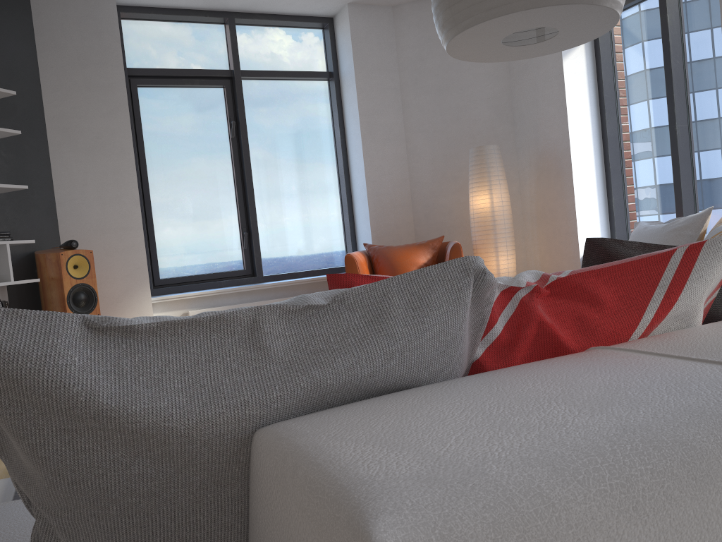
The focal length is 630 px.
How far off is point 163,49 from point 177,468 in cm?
548

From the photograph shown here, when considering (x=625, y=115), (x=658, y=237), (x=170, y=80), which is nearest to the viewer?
(x=658, y=237)

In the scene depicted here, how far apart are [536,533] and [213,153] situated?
5520 millimetres

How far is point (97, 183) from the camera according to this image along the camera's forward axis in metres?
4.73

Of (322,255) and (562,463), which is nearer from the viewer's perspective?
(562,463)

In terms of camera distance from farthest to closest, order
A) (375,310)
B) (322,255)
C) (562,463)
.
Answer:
(322,255) > (375,310) > (562,463)

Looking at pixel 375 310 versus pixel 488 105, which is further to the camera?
pixel 488 105

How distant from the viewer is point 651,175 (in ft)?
15.7

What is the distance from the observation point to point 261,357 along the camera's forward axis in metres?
0.58

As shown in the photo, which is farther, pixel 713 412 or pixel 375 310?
pixel 375 310

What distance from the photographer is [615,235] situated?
5.01 metres

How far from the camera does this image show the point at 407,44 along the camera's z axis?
5.74 metres

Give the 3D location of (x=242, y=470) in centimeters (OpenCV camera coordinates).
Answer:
(-11, 18, 57)

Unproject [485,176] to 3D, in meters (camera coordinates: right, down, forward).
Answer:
(1.01, -0.77, 5.09)

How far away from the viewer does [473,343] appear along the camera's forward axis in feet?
2.38

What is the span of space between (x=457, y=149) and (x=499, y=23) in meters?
3.86

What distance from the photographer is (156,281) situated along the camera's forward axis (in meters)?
5.31

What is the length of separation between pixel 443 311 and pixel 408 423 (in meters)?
0.19

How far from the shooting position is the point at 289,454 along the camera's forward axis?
17.6 inches

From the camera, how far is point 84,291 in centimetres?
424

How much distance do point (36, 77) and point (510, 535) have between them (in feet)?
16.7

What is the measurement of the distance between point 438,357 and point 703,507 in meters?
0.28

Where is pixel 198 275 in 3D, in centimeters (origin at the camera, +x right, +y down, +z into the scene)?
(-142, 4, 545)
